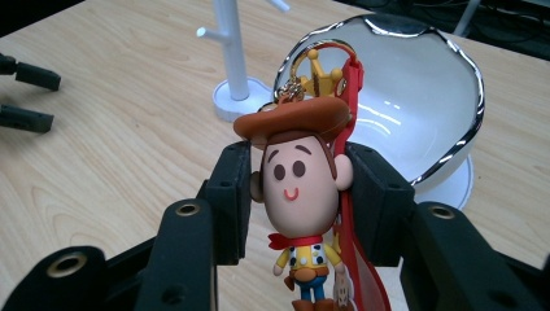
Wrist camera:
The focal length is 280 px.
Find the cowboy keychain. Give the pixel, then the depth in inches. (x=300, y=195), 3.3 inches
Based on this photo, what's the distance between point (x=214, y=33) and point (x=117, y=90)? (in inches) approximately 7.6 inches
Is point (x=226, y=220) further back in the scene than point (x=112, y=25)? no
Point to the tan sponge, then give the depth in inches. I can't see the tan sponge here.
